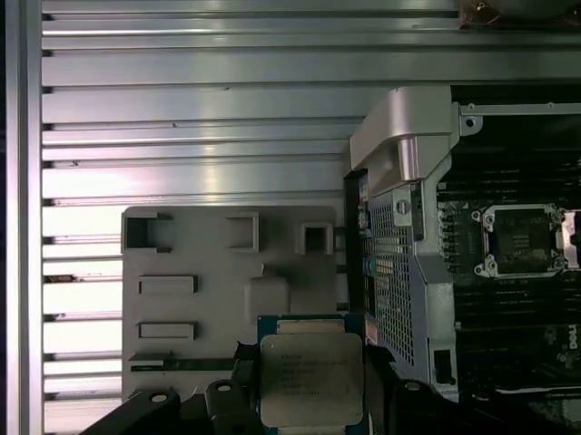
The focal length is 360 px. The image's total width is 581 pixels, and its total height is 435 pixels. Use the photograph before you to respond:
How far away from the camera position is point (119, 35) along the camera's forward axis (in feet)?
1.249

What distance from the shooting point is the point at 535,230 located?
1.198ft

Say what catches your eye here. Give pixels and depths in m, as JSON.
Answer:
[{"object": "cpu", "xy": [311, 379], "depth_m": 0.149}]

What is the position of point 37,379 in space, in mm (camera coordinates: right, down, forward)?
(-256, 160, 363)

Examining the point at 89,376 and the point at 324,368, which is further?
the point at 89,376

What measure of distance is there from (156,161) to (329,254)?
0.205m

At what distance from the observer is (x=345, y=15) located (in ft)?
1.284

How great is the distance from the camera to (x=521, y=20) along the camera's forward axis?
15.49 inches

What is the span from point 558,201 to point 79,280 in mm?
504

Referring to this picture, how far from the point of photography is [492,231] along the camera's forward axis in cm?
36.5

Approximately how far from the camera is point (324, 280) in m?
0.372

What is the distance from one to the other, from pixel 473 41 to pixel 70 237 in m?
0.485

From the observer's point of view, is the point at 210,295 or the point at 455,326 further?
the point at 210,295

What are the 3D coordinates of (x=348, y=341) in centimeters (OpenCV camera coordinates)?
(2.5, 5.0, 15.1)

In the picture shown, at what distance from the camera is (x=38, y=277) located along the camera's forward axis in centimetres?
36.7

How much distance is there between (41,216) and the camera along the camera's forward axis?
0.372m

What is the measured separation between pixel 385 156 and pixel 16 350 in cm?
40.2

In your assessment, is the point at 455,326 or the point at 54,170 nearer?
the point at 455,326
